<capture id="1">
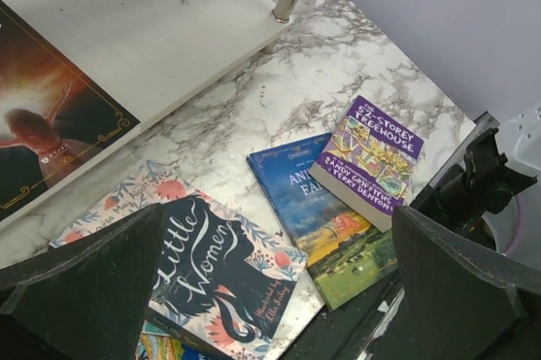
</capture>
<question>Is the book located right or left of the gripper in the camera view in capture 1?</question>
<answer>right</answer>
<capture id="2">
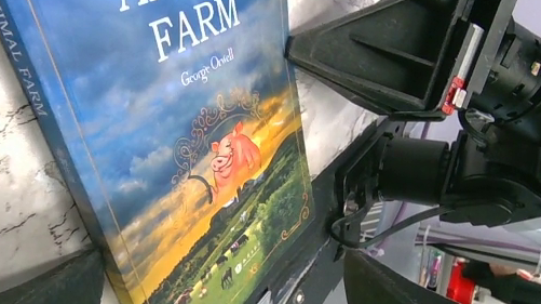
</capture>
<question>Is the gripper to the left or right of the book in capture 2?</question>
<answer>right</answer>
